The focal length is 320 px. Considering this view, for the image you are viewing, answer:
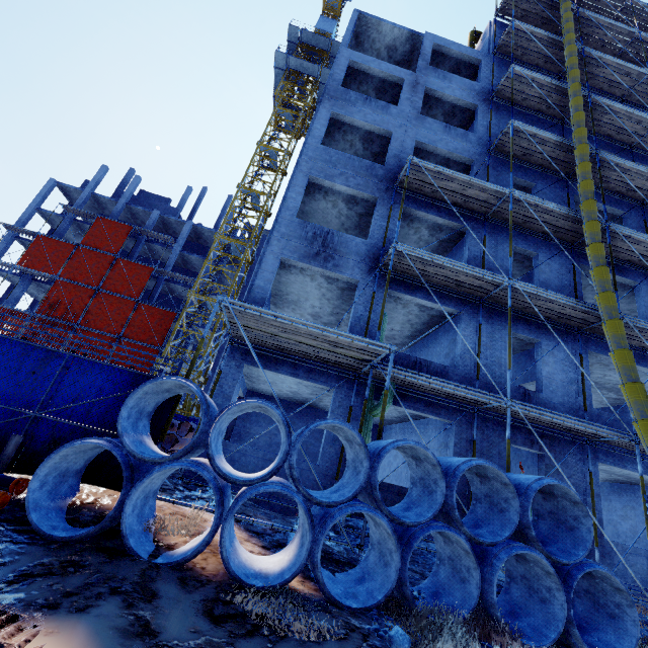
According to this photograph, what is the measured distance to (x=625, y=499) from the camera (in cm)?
1619

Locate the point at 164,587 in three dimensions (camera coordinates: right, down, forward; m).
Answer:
(-1.75, 2.90, 3.56)

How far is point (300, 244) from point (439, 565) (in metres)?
9.74

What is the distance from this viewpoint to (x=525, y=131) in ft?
45.6

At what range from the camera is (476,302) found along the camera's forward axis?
38.9ft

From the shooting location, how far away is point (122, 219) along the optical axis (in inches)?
1625

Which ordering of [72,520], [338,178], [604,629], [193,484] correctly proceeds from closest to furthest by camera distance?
[72,520]
[604,629]
[193,484]
[338,178]

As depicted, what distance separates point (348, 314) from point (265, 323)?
26.0 ft

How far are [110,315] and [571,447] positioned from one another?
35.6 meters

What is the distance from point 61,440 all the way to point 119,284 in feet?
104

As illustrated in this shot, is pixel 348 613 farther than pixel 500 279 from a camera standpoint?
No

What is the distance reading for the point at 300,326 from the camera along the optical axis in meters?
7.12

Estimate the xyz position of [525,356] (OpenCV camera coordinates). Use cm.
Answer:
(897, 146, 1438)

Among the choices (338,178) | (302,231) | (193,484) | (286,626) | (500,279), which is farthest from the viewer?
(338,178)

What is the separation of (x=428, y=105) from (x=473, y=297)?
12213 millimetres

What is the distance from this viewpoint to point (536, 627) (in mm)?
4695

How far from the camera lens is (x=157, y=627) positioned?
2939 mm

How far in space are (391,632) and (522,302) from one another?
11.0 m

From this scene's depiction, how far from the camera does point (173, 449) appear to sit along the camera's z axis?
9.87m

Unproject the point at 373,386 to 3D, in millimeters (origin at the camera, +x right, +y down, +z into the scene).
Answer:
(1556, 1973, 10266)

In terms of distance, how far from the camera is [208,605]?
11.5 ft

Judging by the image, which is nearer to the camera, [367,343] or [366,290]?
[367,343]

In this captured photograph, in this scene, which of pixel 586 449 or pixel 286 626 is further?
pixel 586 449
